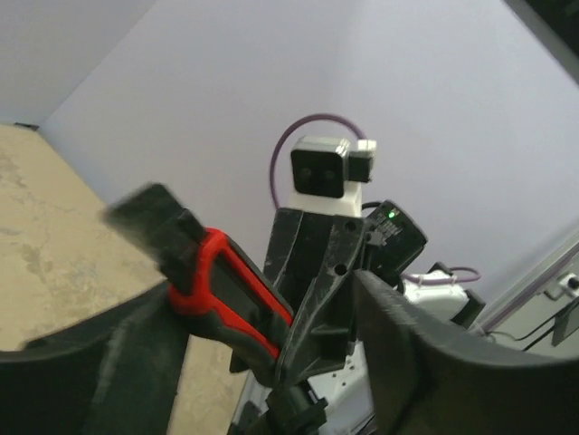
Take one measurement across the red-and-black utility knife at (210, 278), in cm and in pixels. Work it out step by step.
Physical size ≈ 3.0 cm
Endpoints: (174, 309), (243, 252)
Apparent size = √((243 − 174)² + (309 − 252)²) = 89 px
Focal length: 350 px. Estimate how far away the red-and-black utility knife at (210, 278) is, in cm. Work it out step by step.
Distance = focal length × physical size ÷ apparent size = 350 × 3.0 ÷ 89 = 11.8 cm
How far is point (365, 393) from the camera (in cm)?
81.2
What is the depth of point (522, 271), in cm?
77.5
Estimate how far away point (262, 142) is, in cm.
79.4
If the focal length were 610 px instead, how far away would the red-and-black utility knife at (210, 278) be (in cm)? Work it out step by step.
Distance = focal length × physical size ÷ apparent size = 610 × 3.0 ÷ 89 = 20.6 cm
